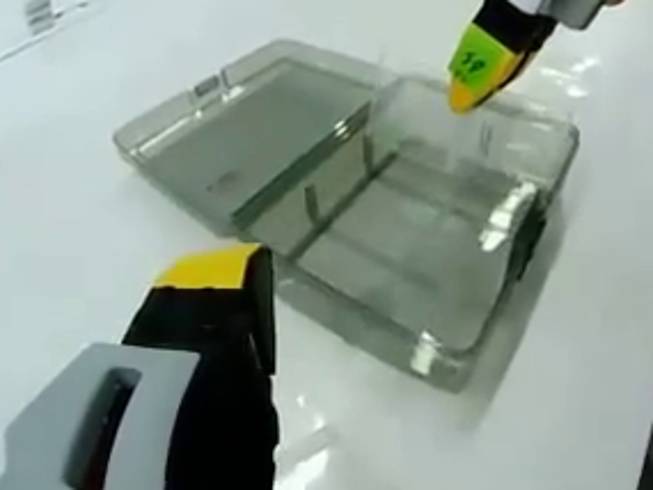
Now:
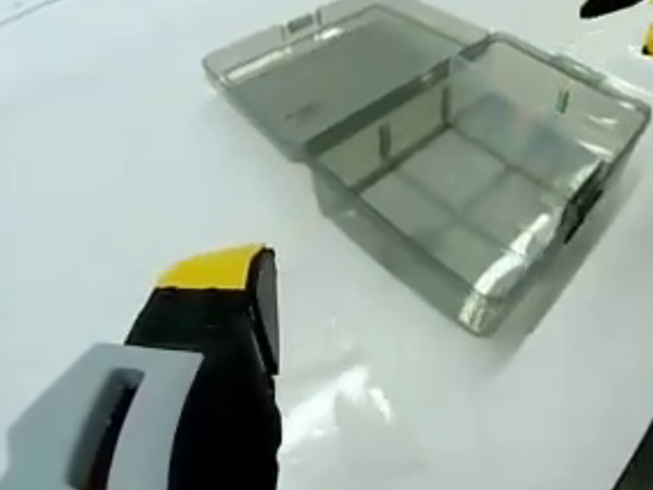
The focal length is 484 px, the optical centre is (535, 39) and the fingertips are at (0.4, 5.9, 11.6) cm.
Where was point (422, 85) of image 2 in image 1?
[341, 138]
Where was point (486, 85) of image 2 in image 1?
[405, 129]
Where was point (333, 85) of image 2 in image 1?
[250, 149]
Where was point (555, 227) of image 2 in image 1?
[505, 266]
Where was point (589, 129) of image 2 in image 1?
[518, 160]
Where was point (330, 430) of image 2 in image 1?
out of view
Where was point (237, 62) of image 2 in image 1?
[148, 134]
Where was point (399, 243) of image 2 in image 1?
[347, 307]
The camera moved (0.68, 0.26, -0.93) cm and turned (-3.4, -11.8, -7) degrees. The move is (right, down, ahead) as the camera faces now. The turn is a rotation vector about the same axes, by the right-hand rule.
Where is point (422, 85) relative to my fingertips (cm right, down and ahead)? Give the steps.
In image 1: (341, 138)
Lens distortion: too large to triangulate
Depth by eye ≈ 27.2 cm
Right of the camera ≈ -6.5 cm
Down from the camera ≈ 2.7 cm
From the fingertips = (right, down, depth) − fingertips = (-6.5, 2.7, 27.2) − (0.4, 5.9, 11.6) = (-6.9, -3.2, 15.6) cm
Between the fingers? no
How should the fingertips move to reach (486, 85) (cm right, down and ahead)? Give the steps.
In image 1: (405, 129)
Lens distortion: too large to triangulate
Depth by eye ≈ 32.9 cm
Right of the camera = (x − centre x) × depth ÷ focal length = (486 − 535) × 32.9 ÷ 484 = -3.3 cm
Down from the camera = (y − centre y) × depth ÷ focal length = (85 − 39) × 32.9 ÷ 484 = 3.1 cm
From the fingertips = (right, down, depth) − fingertips = (-3.3, 3.1, 32.9) − (0.4, 5.9, 11.6) = (-3.7, -2.8, 21.3) cm
Between the fingers? no
